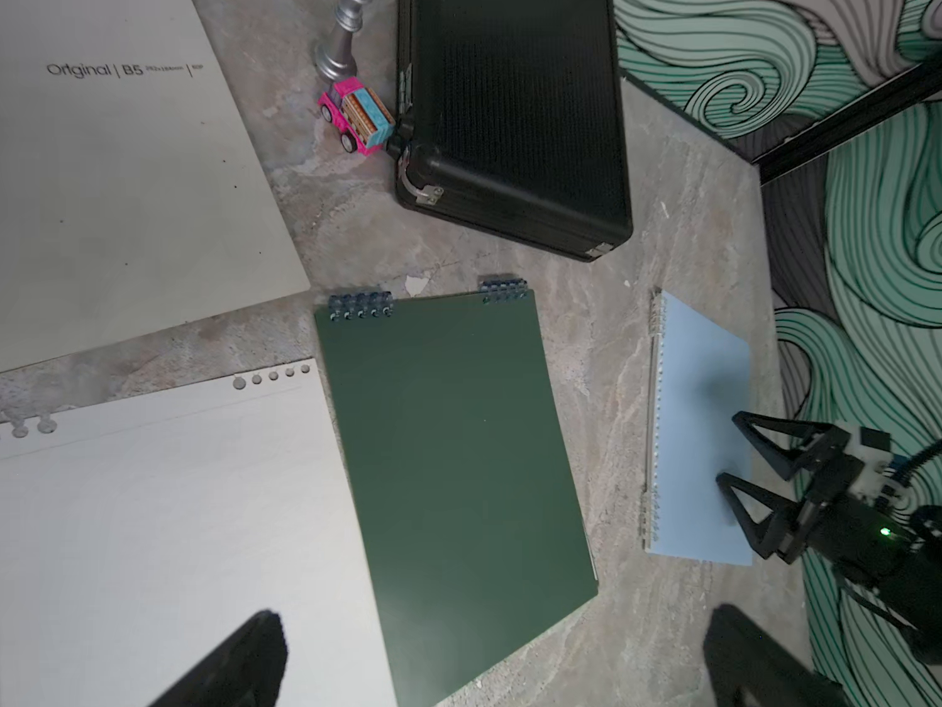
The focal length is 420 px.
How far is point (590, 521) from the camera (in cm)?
38.5
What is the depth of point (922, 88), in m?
0.560
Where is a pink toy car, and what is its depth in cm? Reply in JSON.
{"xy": [353, 110], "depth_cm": 29.2}
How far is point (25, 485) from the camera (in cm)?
20.5
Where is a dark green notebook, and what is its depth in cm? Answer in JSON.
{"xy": [437, 372], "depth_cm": 32.7}
